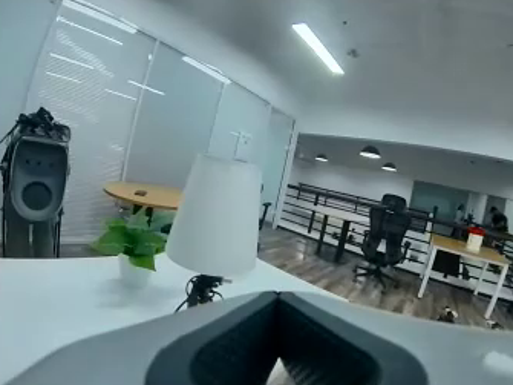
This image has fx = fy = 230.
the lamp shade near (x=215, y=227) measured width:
123mm.
